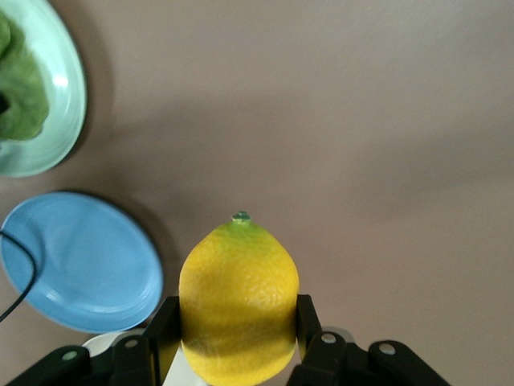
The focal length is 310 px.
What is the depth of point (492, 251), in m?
0.340
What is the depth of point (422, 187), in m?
0.319
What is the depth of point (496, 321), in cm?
37.5
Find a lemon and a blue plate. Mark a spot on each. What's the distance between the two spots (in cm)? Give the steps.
Lemon: at (238, 285), depth ≈ 13.3 cm
Blue plate: at (99, 285), depth ≈ 39.5 cm
Difference in the image plane ≈ 21.0 cm
Depth difference = 39.5 - 13.3 = 26.2 cm
Straight-line distance = √(difference in the image plane² + depth difference²) = √(21.0² + 26.2²) = 33.6 cm
